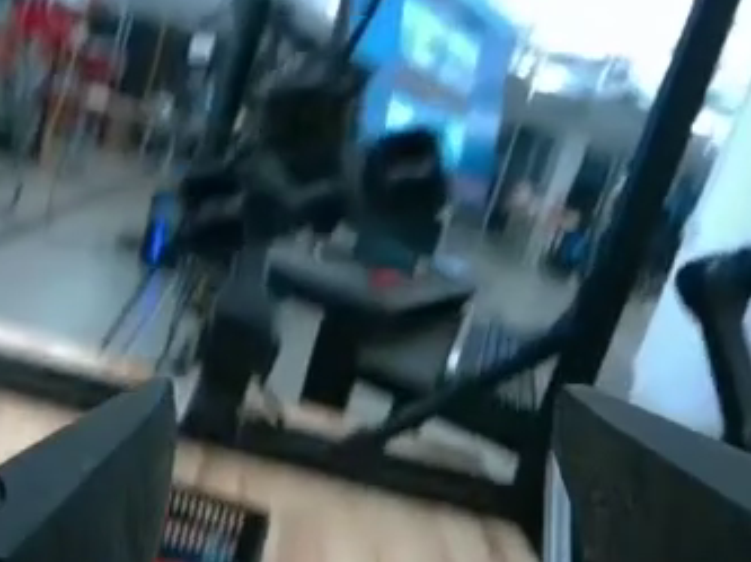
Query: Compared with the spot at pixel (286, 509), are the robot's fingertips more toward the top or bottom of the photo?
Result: The robot's fingertips are nearer the top of the photo than the spot at pixel (286, 509).
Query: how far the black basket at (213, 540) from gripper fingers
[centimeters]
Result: It's 44.1 cm.
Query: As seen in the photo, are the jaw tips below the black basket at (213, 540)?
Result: No.
